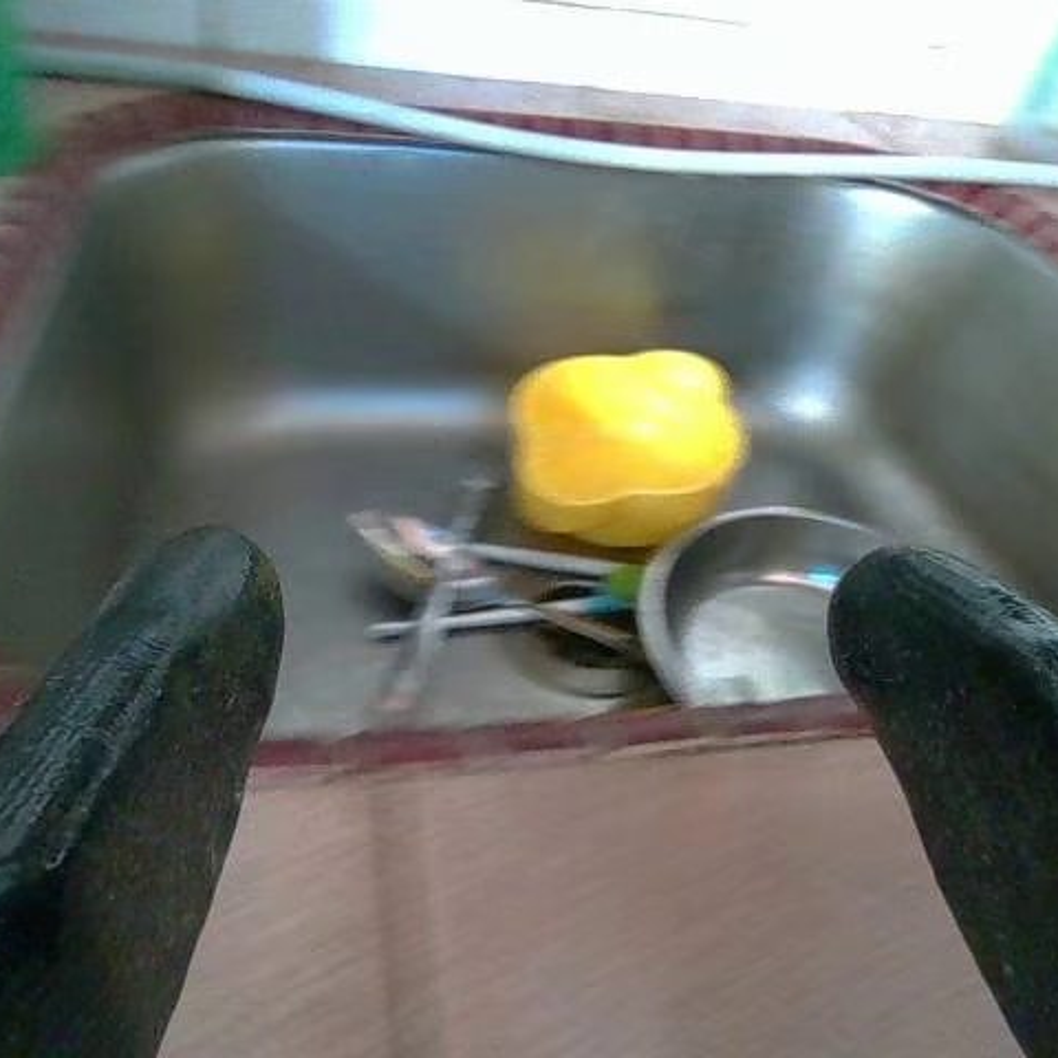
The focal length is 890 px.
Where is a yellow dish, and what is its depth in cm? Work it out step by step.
Pixel: (624, 441)
Endpoints: (509, 460), (745, 450)
Span in the image = √((745 - 509)² + (460 - 450)²) = 236 px
True span ≈ 10.9 cm
Depth = focal length · true span / span in the image = 890 · 10.9 / 236 = 41.1 cm
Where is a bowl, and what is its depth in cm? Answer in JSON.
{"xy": [750, 629], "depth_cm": 38.1}
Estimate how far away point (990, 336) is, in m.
0.41
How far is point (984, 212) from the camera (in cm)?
41.1
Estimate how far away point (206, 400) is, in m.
0.40
